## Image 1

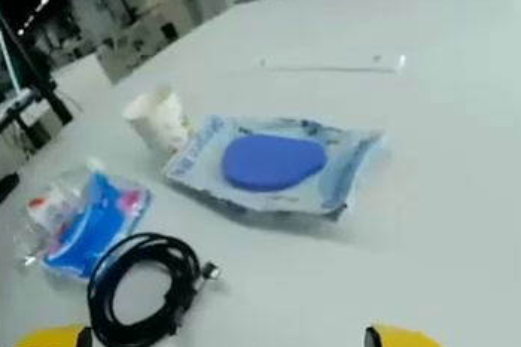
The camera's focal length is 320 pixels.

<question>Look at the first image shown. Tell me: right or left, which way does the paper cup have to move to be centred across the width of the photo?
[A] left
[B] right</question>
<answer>B</answer>
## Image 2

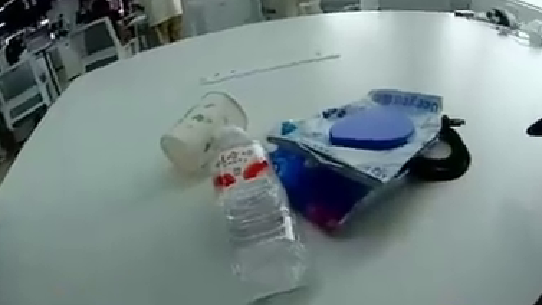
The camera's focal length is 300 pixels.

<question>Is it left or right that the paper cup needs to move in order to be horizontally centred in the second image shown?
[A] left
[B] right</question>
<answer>B</answer>
